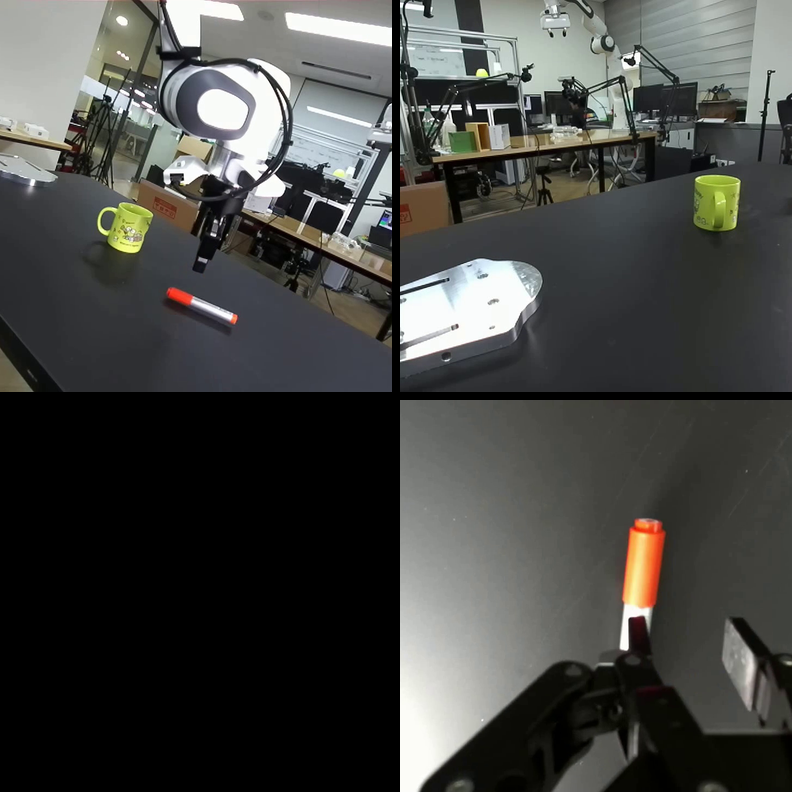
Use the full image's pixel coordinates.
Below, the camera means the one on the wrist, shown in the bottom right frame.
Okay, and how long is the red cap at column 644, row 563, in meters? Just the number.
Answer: 0.051
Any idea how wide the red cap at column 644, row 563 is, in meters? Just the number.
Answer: 0.019
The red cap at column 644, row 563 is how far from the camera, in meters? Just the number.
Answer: 0.223
